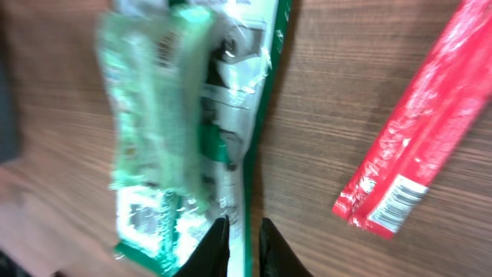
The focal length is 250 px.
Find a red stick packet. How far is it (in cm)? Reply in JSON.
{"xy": [444, 98], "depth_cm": 10.5}
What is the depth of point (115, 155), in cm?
23.8
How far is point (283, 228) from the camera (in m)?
0.167
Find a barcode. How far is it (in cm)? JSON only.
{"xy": [405, 192], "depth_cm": 12.2}
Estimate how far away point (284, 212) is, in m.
0.164
